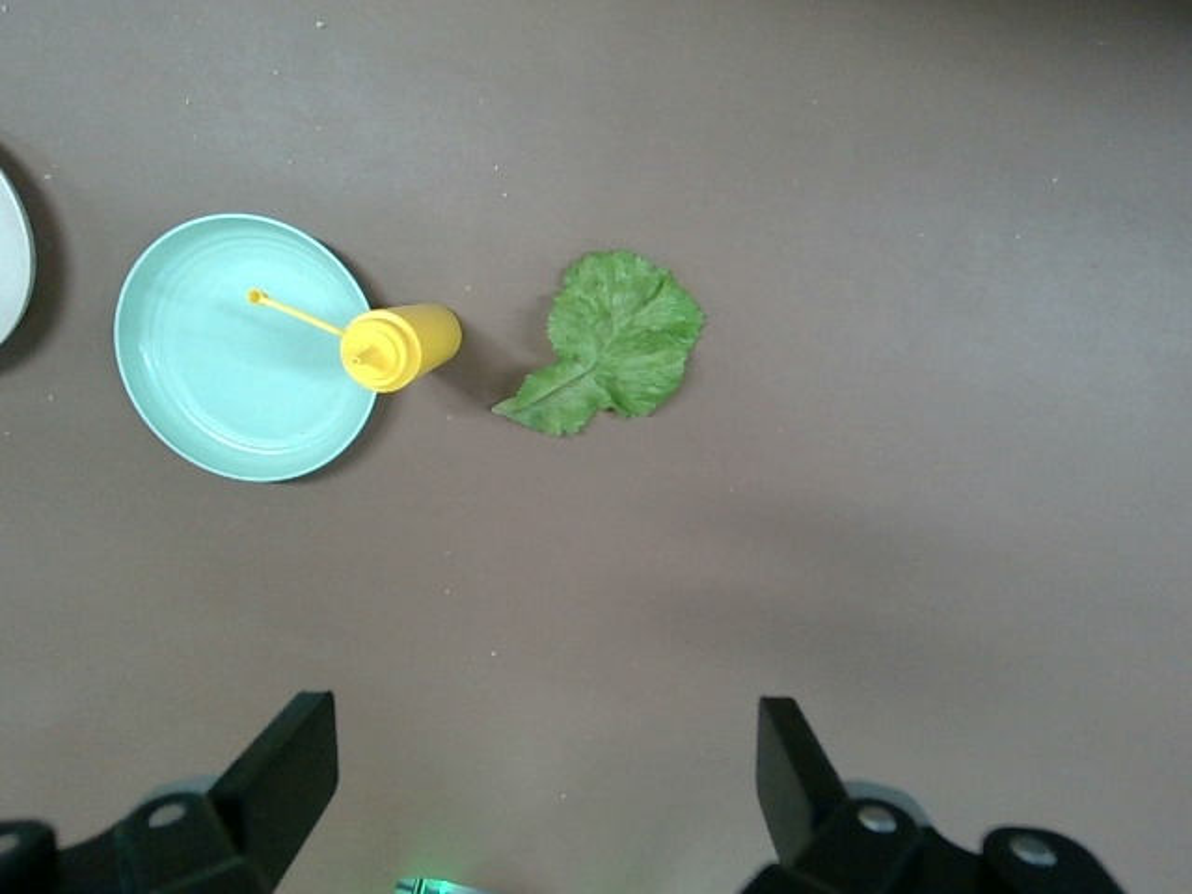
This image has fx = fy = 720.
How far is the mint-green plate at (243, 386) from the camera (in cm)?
53.3
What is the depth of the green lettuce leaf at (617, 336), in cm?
54.8
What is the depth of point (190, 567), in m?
0.599
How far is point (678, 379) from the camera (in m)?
0.549
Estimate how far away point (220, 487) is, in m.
0.583
